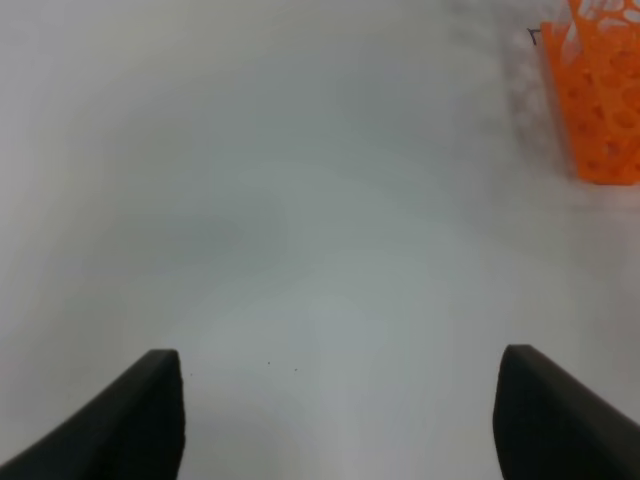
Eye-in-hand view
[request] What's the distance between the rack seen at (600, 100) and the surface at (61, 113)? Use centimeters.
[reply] 38.7 cm.
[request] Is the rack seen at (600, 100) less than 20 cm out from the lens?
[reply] No.
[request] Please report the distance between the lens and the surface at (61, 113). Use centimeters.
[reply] 45.9 cm.
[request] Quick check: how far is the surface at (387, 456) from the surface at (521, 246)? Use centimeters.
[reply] 17.1 cm.
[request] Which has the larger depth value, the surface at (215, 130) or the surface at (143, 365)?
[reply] The surface at (215, 130).
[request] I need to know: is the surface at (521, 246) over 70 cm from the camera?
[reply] No.
